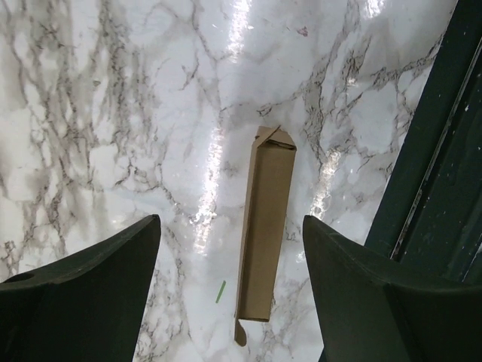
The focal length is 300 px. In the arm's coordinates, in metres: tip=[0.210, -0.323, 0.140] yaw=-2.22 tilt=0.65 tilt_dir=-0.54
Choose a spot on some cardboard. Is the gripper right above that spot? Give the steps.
Cardboard: pixel (273, 150)
Going straight down, the gripper lands at: (247, 174)
Error right in the picture ≈ 0.022 m
Error up in the picture ≈ 0.031 m
Picture right, in the arm's axes = (cos(yaw), sin(yaw)) = (cos(-2.22), sin(-2.22)) = (-0.605, -0.797)
Picture up, in the arm's axes = (-sin(yaw), cos(yaw)) = (0.797, -0.605)
Move = error right * picture right + error up * picture up = 0.022 * (-0.605, -0.797) + 0.031 * (0.797, -0.605) = (0.011, -0.036) m
Goal = tip + move = (0.210, -0.323) + (0.011, -0.036) = (0.221, -0.359) m
Distance to move = sqrt(0.011^2 + (-0.036)^2) = 0.038 m
Lined up (within 0.02 m)? 0.038 >= 0.02, so no
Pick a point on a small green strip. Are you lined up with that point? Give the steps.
Small green strip: pixel (223, 284)
Going straight down, the gripper lands at: (247, 174)
Error right in the picture ≈ -0.026 m
Error up in the picture ≈ -0.118 m
Picture right, in the arm's axes = (cos(yaw), sin(yaw)) = (cos(-2.22), sin(-2.22)) = (-0.605, -0.797)
Picture up, in the arm's axes = (-sin(yaw), cos(yaw)) = (0.797, -0.605)
Move = error right * picture right + error up * picture up = -0.026 * (-0.605, -0.797) + (-0.118) * (0.797, -0.605) = (-0.078, 0.092) m
Goal = tip + move = (0.210, -0.323) + (-0.078, 0.092) = (0.132, -0.231) m
Distance to move = sqrt((-0.078)^2 + 0.092^2) = 0.121 m
Lined up (within 0.02 m)? 0.121 >= 0.02, so no
